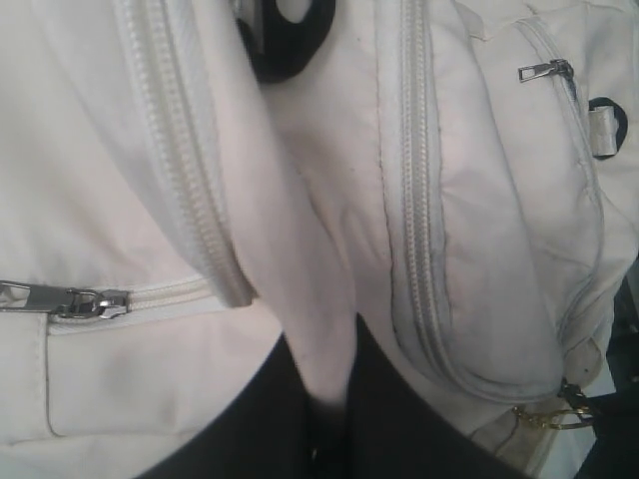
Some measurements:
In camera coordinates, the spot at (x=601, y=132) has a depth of 367mm.
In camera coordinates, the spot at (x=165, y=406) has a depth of 199mm.
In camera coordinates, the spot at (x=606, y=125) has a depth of 367mm.
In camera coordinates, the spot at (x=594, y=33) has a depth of 366mm.
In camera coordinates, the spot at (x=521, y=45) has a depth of 372mm.
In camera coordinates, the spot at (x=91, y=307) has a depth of 204mm.
